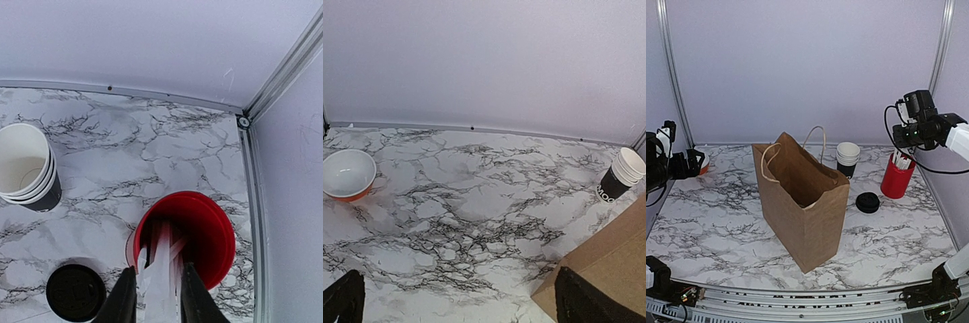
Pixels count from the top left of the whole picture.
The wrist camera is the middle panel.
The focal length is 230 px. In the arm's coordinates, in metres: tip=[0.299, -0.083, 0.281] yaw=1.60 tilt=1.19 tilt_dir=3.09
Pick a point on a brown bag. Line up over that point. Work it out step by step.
Brown bag: pixel (624, 259)
Spot straight below the gripper: (427, 321)
Offset right in the picture ≈ 0.183 m
Offset up in the picture ≈ 0.023 m
Picture right, in the arm's axes = (cos(yaw), sin(yaw)) = (cos(1.60), sin(1.60)) = (-0.029, 1.000)
Picture up, in the arm's axes = (-sin(yaw), cos(yaw)) = (-1.000, -0.029)
Move = offset right * picture right + offset up * picture up = 0.183 * (-0.029, 1.000) + 0.023 * (-1.000, -0.029) = (-0.028, 0.182) m
Target = tip + move = (0.299, -0.083) + (-0.028, 0.182) = (0.271, 0.099) m
Distance to move = sqrt((-0.028)^2 + 0.182^2) = 0.184 m
Lined up to begin with (within 0.02 m)? 0.184 >= 0.02, so no
